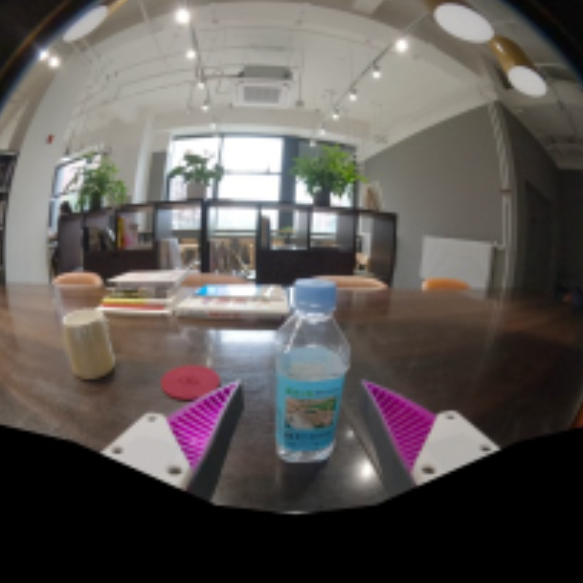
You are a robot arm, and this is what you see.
(1) Can you tell me which is farther away, the dark worktop at (492, 340) or the small red lid at (190, 383)?
A) the dark worktop B) the small red lid
Solution: A
(2) Need the camera-distance difference: the surface at (414, 113) minus the surface at (297, 489).
A) 132.0 in B) 200.3 in
Solution: A
(3) How far away does the surface at (294, 458) sit from the point where this was shot?
A) 4.4 in B) 7.9 in
Solution: B
(4) Distance from camera to the surface at (498, 363): does it exceed 8 in?
A) Yes B) No
Solution: A
